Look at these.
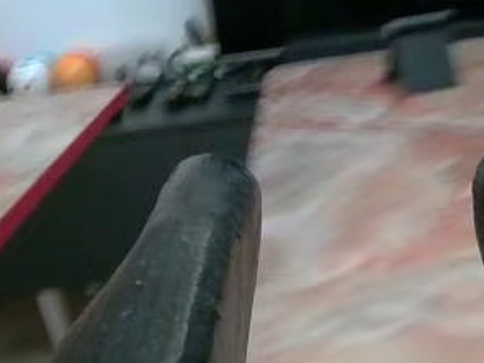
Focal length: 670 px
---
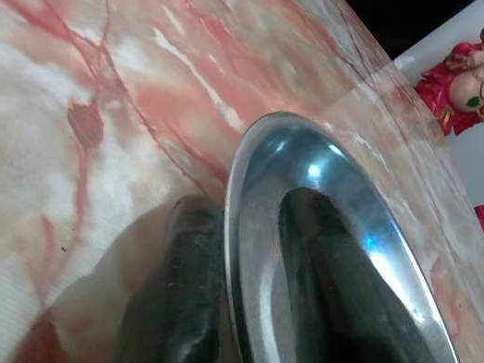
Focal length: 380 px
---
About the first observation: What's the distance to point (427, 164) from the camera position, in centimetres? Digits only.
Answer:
49.0
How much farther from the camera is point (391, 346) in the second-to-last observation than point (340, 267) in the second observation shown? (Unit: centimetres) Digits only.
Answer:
22.8
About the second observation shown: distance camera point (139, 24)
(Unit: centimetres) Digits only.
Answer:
18.7
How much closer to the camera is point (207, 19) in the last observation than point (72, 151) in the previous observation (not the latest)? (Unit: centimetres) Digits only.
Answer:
50.1
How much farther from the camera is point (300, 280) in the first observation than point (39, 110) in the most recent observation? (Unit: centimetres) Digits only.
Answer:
24.5
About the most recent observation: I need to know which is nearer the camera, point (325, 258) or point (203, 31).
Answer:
point (325, 258)
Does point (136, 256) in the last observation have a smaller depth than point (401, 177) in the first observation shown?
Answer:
Yes.
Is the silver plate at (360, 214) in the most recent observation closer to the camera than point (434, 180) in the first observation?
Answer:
Yes.
